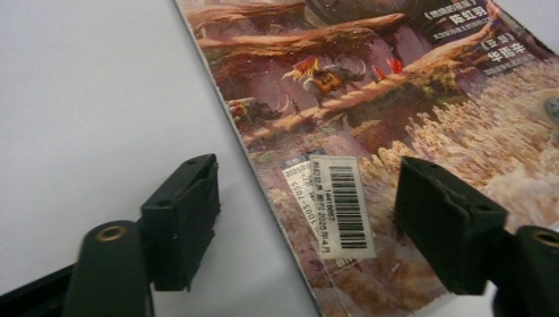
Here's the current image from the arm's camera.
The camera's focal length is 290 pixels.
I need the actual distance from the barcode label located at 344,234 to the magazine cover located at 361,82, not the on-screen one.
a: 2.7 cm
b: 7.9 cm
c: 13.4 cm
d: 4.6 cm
b: 7.9 cm
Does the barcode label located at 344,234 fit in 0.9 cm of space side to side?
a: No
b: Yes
a: No
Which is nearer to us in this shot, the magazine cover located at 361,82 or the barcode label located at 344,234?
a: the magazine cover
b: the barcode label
b: the barcode label
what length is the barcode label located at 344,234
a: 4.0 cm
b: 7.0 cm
a: 4.0 cm
